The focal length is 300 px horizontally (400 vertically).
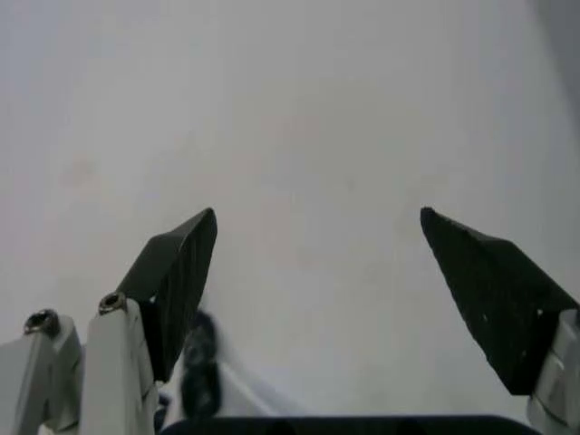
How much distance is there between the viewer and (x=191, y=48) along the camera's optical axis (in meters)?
0.408

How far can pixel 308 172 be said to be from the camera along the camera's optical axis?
0.316 meters

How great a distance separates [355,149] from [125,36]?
36.1cm

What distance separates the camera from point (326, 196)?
312 mm

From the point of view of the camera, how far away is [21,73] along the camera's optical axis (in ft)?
1.481

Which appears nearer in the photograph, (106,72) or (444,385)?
(444,385)

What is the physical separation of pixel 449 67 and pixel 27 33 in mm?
606

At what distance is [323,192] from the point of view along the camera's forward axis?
31.2 centimetres

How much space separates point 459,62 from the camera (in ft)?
1.070

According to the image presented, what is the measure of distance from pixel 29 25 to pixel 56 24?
0.048 metres

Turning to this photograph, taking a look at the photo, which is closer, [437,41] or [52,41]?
[437,41]

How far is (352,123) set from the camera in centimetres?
31.4

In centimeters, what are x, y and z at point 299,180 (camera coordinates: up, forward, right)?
(3.1, 31.9, 1.3)

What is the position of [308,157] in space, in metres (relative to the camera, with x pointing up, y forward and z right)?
(0.050, 0.318, 0.023)

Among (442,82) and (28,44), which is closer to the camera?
(442,82)

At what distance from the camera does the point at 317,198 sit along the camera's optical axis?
31.3 centimetres

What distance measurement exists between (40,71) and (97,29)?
10.2cm
